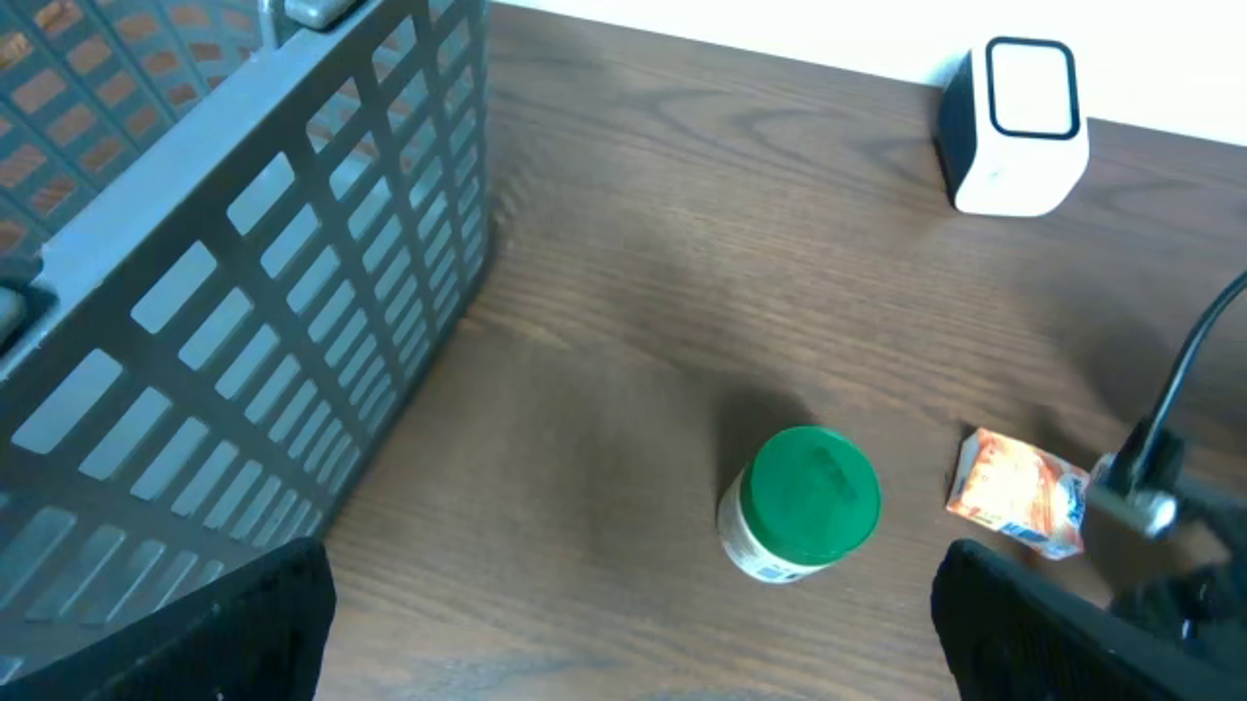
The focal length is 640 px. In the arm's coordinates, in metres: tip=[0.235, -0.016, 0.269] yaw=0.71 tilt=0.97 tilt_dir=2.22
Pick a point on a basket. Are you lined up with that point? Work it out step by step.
Basket: at (248, 289)
Going straight down, the gripper lands at: (577, 666)
Gap right in the image ≈ -0.110 m
Gap up in the image ≈ 0.092 m
Image right, in the arm's axes = (cos(yaw), sin(yaw)) = (cos(0.71), sin(0.71)) = (0.758, 0.652)
Image up, in the arm's axes = (-sin(yaw), cos(yaw)) = (-0.652, 0.758)
Move = gap right · image right + gap up · image up = -0.110 · (0.758, 0.652) + 0.092 · (-0.652, 0.758) = (-0.143, -0.002) m
Goal = tip + move = (0.235, -0.016) + (-0.143, -0.002) = (0.092, -0.018) m
Length of the move = √((-0.143)² + (-0.002)²) = 0.143 m
Lined up (within 0.02 m)? 0.143 ≥ 0.02, so no
